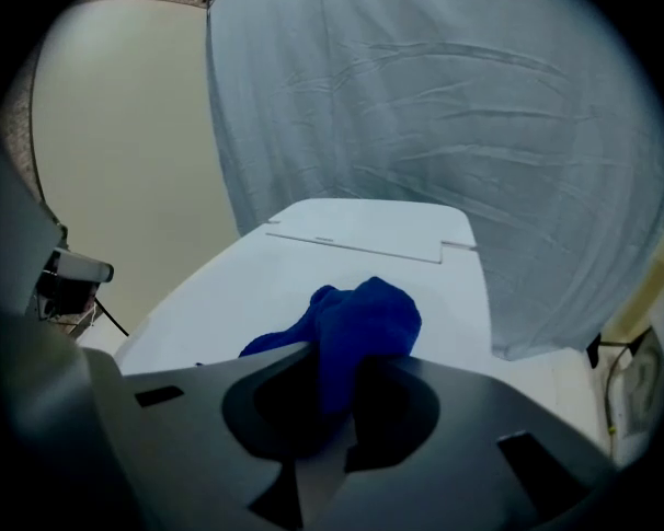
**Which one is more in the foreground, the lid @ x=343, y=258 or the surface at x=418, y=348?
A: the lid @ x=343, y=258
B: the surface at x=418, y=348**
B

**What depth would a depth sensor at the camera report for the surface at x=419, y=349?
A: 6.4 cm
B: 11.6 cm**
B

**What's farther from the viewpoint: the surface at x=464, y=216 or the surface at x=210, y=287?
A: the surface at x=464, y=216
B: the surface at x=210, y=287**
A

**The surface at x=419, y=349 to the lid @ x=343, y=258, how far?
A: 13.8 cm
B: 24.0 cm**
A

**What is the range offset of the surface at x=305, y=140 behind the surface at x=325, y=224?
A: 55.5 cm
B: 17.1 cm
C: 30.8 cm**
B

